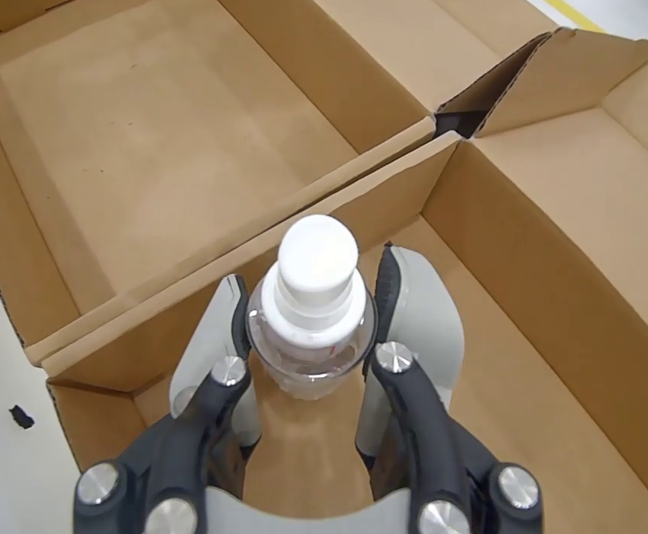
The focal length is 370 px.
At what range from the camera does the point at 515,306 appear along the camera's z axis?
8.32 inches

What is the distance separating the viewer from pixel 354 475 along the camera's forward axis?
183 millimetres

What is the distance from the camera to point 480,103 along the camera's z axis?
187mm

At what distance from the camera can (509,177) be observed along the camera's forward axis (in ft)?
0.578

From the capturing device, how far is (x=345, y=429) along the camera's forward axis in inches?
7.51

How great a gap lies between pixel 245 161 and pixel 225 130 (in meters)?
0.031

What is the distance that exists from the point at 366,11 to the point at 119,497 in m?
0.282

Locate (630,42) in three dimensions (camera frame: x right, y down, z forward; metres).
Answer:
(0.215, -0.158, 0.242)

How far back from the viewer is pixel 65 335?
138 millimetres

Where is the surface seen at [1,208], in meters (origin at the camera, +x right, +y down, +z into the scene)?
(-0.174, -0.031, 0.189)

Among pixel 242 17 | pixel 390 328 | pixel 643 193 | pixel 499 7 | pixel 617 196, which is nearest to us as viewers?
pixel 390 328

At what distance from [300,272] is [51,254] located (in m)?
0.211

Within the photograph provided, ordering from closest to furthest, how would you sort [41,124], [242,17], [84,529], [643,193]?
[84,529] < [643,193] < [41,124] < [242,17]

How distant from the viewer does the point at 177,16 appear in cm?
30.0

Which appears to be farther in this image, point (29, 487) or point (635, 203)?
point (635, 203)

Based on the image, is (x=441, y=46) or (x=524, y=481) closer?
(x=524, y=481)

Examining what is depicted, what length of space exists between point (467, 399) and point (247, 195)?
183 mm

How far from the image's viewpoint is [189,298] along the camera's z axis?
0.150 m

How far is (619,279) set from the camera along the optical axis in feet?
0.530

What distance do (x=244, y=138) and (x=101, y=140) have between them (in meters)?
0.099

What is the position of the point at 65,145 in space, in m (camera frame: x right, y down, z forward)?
(-0.180, -0.084, 0.247)

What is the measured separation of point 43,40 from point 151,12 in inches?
3.49

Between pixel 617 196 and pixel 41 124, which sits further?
pixel 41 124
